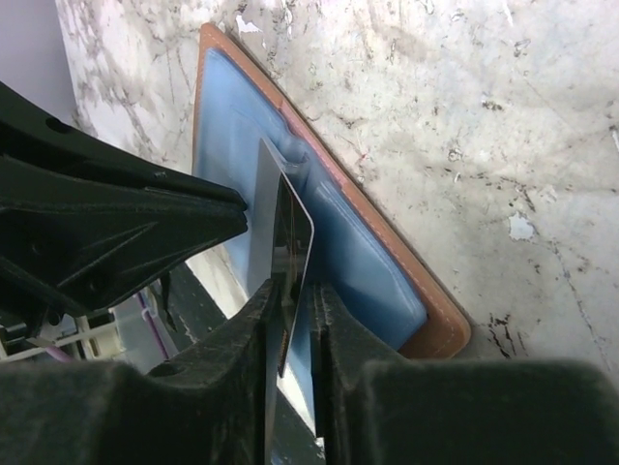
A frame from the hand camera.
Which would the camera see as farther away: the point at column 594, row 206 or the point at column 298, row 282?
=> point at column 298, row 282
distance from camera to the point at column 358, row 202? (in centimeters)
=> 13.0
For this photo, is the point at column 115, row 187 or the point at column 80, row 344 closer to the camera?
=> point at column 115, row 187
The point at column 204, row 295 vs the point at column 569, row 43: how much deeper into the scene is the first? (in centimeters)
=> 22.9
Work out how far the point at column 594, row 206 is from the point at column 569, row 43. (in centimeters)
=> 3.0
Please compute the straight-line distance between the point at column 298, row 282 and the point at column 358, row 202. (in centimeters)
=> 3.7
